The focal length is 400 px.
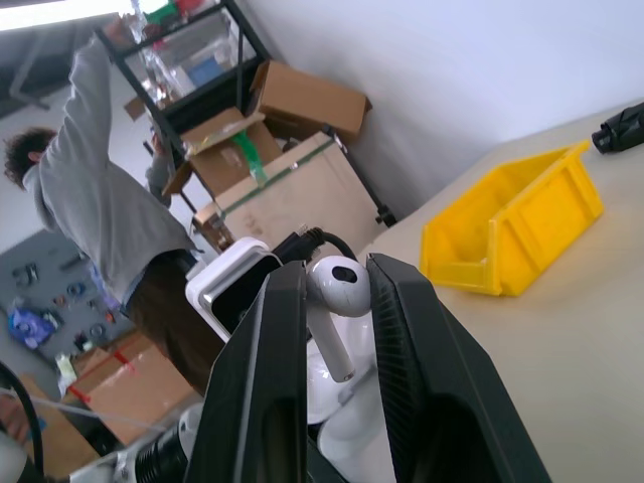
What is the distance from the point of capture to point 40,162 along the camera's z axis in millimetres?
995

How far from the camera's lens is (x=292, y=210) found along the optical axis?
1.111 meters

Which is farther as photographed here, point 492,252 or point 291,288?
point 492,252

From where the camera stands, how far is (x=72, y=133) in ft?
3.254

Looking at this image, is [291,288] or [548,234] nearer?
[291,288]

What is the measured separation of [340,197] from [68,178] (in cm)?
71.2

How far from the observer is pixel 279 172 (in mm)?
1103

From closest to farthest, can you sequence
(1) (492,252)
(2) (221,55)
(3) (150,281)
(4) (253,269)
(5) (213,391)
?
(5) (213,391)
(4) (253,269)
(1) (492,252)
(3) (150,281)
(2) (221,55)

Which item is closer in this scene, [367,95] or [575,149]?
[575,149]

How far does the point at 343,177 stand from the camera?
3.759 ft

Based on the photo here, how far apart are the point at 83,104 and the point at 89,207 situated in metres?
0.260

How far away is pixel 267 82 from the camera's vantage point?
108.6 centimetres

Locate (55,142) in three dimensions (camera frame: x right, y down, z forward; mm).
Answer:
(-657, -246, 995)

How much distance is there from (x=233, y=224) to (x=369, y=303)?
1.014 metres

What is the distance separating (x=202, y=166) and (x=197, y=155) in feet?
0.106

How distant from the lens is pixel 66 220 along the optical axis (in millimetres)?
1018

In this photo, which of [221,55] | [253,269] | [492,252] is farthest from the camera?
[221,55]

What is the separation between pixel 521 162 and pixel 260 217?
74.2 centimetres

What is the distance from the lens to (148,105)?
1.267m

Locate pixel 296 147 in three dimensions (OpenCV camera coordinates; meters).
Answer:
(-0.054, -0.259, 1.118)

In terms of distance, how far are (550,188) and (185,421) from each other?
38.4 centimetres

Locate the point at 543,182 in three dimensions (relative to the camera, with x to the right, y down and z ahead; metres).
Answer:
(0.216, -0.054, 0.372)

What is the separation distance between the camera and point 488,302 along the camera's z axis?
38.9 centimetres
